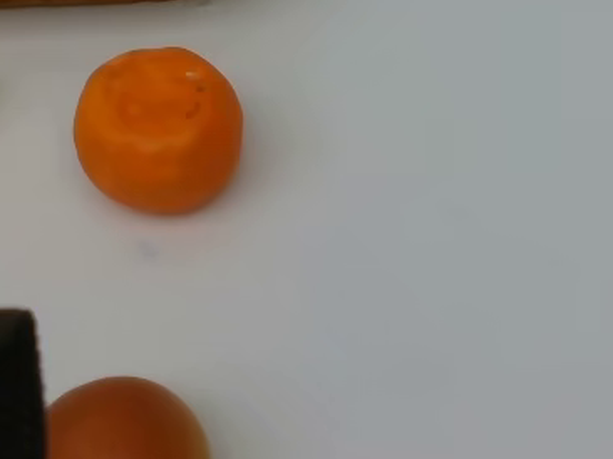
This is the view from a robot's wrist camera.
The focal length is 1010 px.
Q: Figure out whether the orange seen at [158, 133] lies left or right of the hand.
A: Left
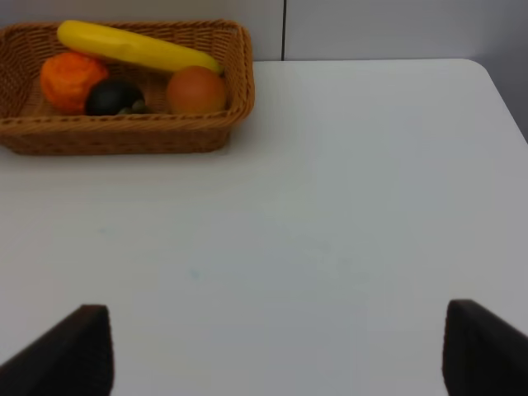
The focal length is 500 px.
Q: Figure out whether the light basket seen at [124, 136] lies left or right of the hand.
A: Left
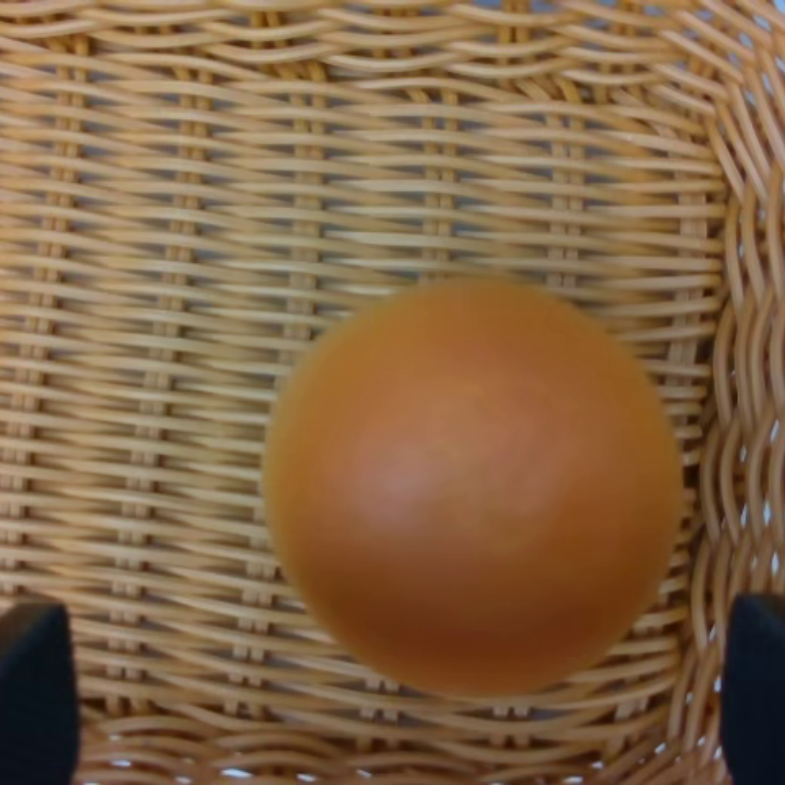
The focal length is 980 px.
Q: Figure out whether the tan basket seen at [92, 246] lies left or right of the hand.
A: Left
